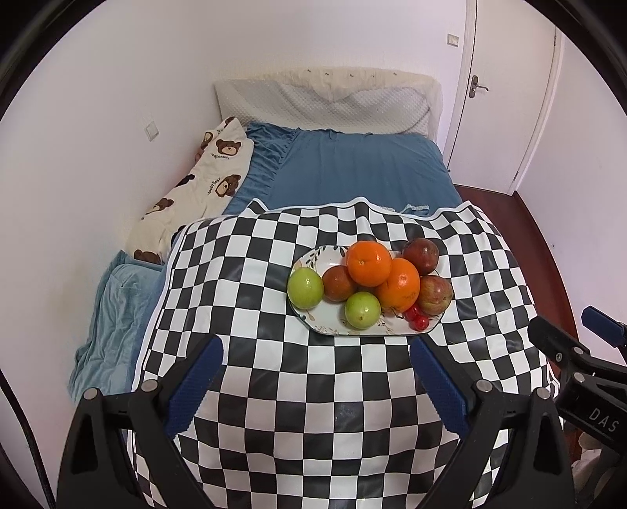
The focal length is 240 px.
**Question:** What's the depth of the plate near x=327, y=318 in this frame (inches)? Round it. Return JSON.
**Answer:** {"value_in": 15}

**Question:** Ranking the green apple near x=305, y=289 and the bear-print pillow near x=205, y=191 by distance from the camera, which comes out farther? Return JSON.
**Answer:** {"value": "bear-print pillow"}

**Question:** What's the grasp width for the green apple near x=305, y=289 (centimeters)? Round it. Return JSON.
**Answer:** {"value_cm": 5}

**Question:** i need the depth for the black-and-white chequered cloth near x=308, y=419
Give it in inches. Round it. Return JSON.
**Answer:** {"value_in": 11}

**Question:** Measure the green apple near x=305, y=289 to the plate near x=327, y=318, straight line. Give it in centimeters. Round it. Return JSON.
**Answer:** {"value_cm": 7}

